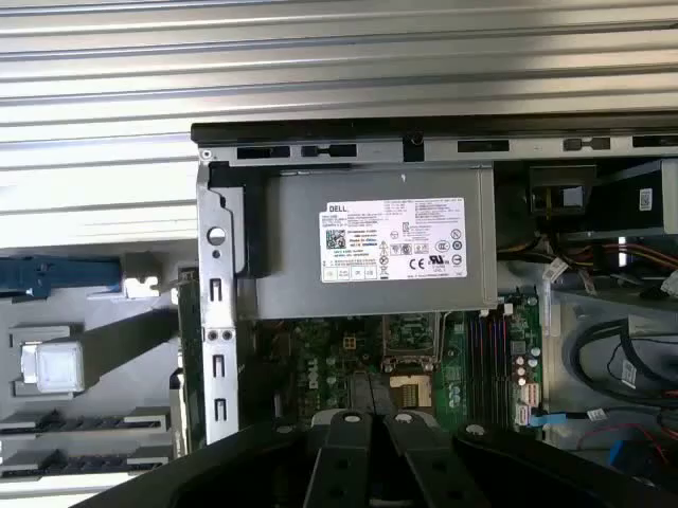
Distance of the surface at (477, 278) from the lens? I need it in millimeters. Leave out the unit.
224

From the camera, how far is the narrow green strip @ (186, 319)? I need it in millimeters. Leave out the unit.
303

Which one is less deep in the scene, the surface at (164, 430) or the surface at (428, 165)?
surface at (428, 165)

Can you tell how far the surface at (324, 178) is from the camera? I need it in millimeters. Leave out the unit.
222

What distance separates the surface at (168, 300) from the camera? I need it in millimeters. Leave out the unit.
372

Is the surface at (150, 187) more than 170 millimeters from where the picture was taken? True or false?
true

